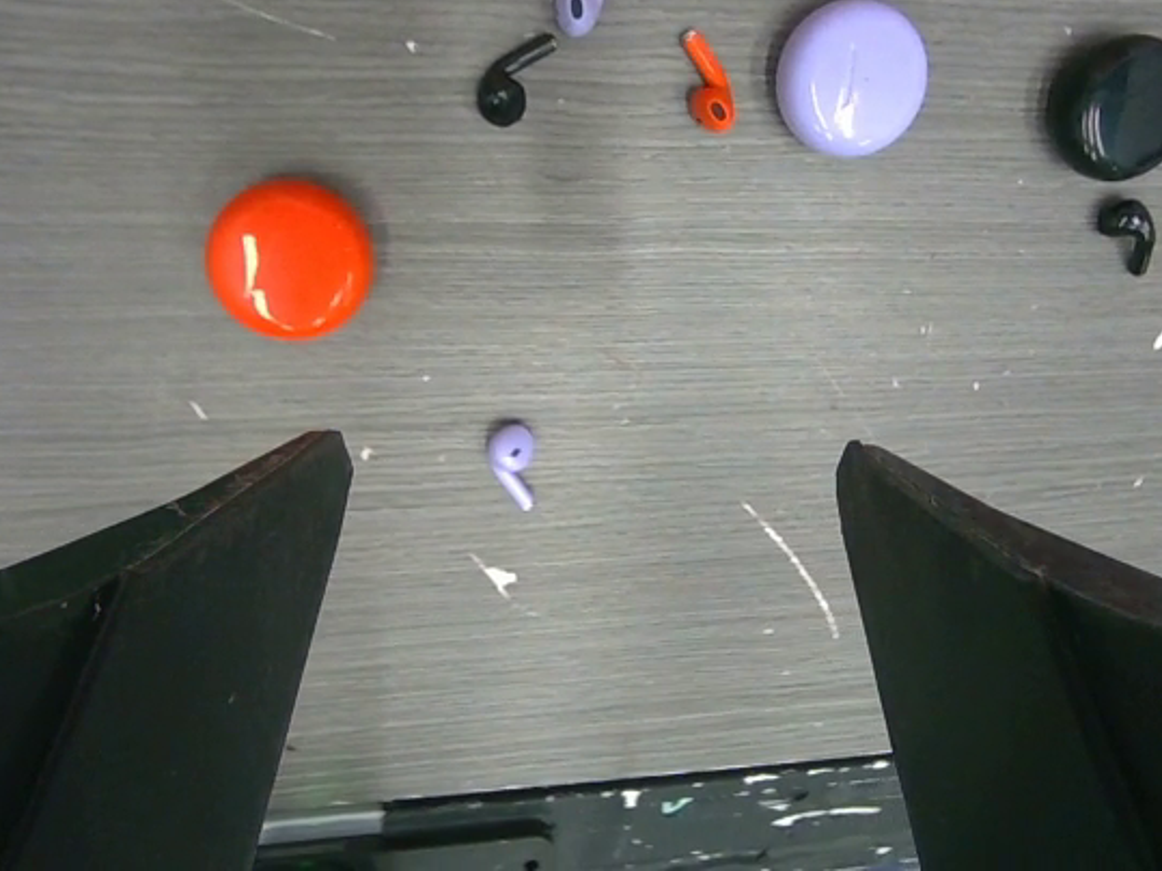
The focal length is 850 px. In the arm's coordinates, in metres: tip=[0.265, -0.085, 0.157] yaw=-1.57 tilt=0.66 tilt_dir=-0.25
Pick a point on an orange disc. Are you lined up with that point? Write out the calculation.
Orange disc: pixel (292, 266)
Going straight down, the gripper lands at: (515, 302)
Gap right in the picture ≈ -0.068 m
Gap up in the picture ≈ 0.016 m
Picture right, in the arm's axes = (cos(yaw), sin(yaw)) = (cos(-1.57), sin(-1.57)) = (0.001, -1.000)
Picture up, in the arm's axes = (-sin(yaw), cos(yaw)) = (1.000, 0.001)
Move = gap right × picture right + gap up × picture up = -0.068 × (0.001, -1.000) + 0.016 × (1.000, 0.001) = (0.016, 0.068) m
Target = tip + move = (0.265, -0.085) + (0.016, 0.068) = (0.281, -0.017) m
Distance to move = √(0.016² + 0.068²) = 0.070 m
Lined up (within 0.02 m)? 0.070 ≥ 0.02, so no
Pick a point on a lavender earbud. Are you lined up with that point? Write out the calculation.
Lavender earbud: pixel (512, 440)
Going straight down, the gripper lands at: (515, 302)
Gap right in the picture ≈ -0.002 m
Gap up in the picture ≈ -0.047 m
Picture right, in the arm's axes = (cos(yaw), sin(yaw)) = (cos(-1.57), sin(-1.57)) = (0.001, -1.000)
Picture up, in the arm's axes = (-sin(yaw), cos(yaw)) = (1.000, 0.001)
Move = gap right × picture right + gap up × picture up = -0.002 × (0.001, -1.000) + (-0.047) × (1.000, 0.001) = (-0.047, 0.002) m
Target = tip + move = (0.265, -0.085) + (-0.047, 0.002) = (0.218, -0.083) m
Distance to move = √((-0.047)² + 0.002²) = 0.047 m
Lined up (within 0.02 m)? 0.047 ≥ 0.02, so no
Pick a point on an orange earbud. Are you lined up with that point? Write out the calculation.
Orange earbud: pixel (710, 104)
Going straight down, the gripper lands at: (515, 302)
Gap right in the picture ≈ 0.061 m
Gap up in the picture ≈ 0.065 m
Picture right, in the arm's axes = (cos(yaw), sin(yaw)) = (cos(-1.57), sin(-1.57)) = (0.001, -1.000)
Picture up, in the arm's axes = (-sin(yaw), cos(yaw)) = (1.000, 0.001)
Move = gap right × picture right + gap up × picture up = 0.061 × (0.001, -1.000) + 0.065 × (1.000, 0.001) = (0.065, -0.061) m
Target = tip + move = (0.265, -0.085) + (0.065, -0.061) = (0.330, -0.146) m
Distance to move = √(0.065² + (-0.061)²) = 0.089 m
Lined up (within 0.02 m)? 0.089 ≥ 0.02, so no
